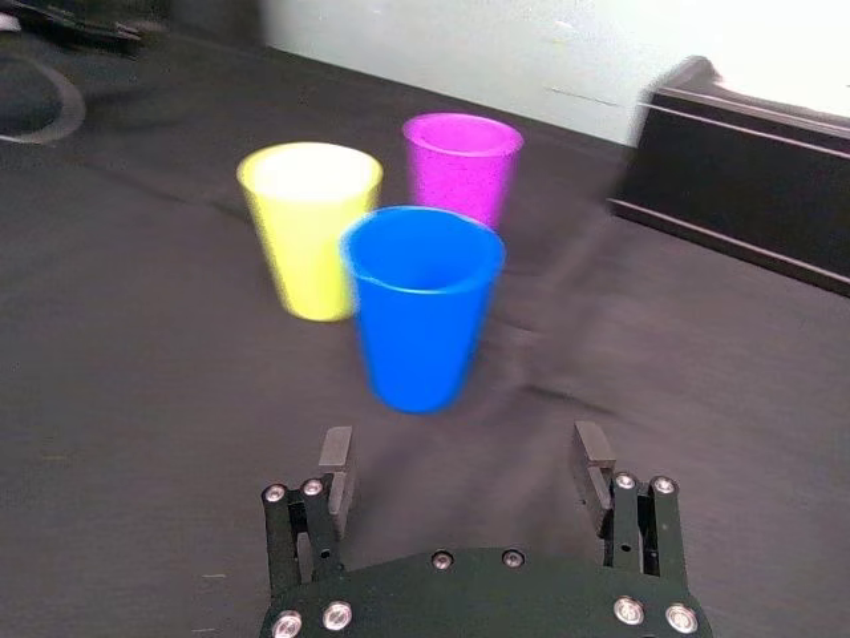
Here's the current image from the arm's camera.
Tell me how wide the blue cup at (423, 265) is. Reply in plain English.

The width across the blue cup at (423, 265) works out to 2.2 inches.

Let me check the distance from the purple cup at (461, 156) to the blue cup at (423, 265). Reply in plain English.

The 3D distance between the purple cup at (461, 156) and the blue cup at (423, 265) comes to 2.7 inches.

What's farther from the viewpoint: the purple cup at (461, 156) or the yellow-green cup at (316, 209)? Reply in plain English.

When the purple cup at (461, 156) and the yellow-green cup at (316, 209) are compared by camera distance, the farther is the purple cup.

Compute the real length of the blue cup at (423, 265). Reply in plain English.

The span of the blue cup at (423, 265) along its longest direction is 3.6 inches.

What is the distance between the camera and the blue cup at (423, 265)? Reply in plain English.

The estimated depth of the blue cup at (423, 265) from the camera is 10.1 inches.

